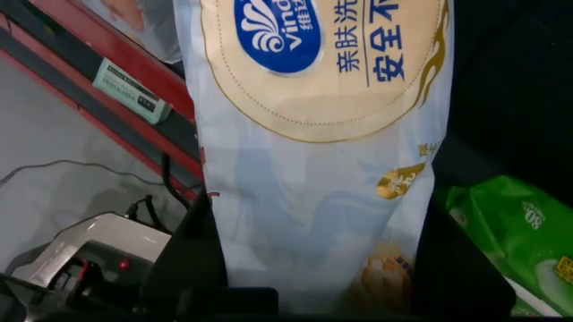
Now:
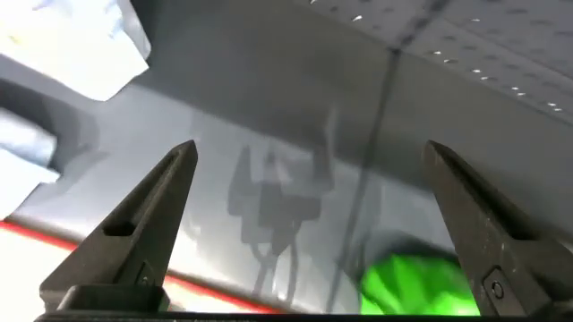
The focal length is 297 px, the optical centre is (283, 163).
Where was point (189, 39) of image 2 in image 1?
out of view
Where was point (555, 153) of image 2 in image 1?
out of view
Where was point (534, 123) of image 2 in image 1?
out of view
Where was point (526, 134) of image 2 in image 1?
out of view
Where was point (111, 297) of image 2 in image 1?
on the gripper
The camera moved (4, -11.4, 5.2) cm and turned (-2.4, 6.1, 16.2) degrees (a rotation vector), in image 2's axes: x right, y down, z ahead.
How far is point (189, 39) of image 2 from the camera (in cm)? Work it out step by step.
Same point in image 1: out of view, so can't triangulate
Depth by eye ≈ 28.9 cm
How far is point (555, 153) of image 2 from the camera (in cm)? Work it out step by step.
Same point in image 1: out of view, so can't triangulate
Depth by eye ≈ 33.8 cm
